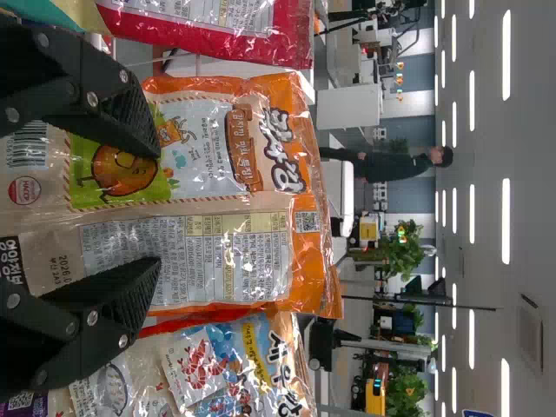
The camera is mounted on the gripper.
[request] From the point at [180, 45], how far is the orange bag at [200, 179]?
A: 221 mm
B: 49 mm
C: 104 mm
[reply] C
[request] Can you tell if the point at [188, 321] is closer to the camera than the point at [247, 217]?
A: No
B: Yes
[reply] A
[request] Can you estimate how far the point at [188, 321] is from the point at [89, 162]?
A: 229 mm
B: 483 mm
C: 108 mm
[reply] C
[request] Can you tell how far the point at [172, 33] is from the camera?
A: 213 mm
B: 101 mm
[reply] A
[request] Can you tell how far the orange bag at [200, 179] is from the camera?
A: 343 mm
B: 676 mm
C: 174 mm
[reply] C
